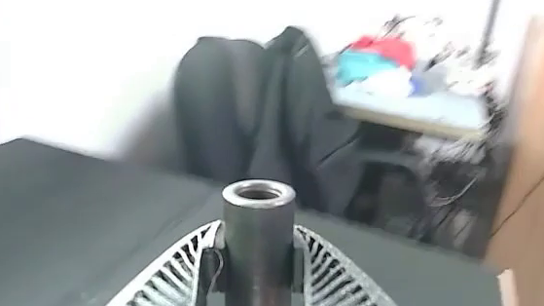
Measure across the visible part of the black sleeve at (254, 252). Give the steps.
Actual size ≈ 1.9 cm
Edge pixels: (224, 252), (293, 254)
Apparent size = √((293 - 224)² + (254 - 252)²) = 69 px
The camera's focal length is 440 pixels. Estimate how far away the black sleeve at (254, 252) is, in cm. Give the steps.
Distance from the camera = focal length × actual size / apparent size = 440 × 1.9 / 69 = 12.1 cm
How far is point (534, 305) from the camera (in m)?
1.102
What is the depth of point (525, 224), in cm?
103.2
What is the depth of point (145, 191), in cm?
51.5
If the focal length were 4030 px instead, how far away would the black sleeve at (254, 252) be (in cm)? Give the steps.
Distance from the camera = focal length × actual size / apparent size = 4030 × 1.9 / 69 = 111.0 cm
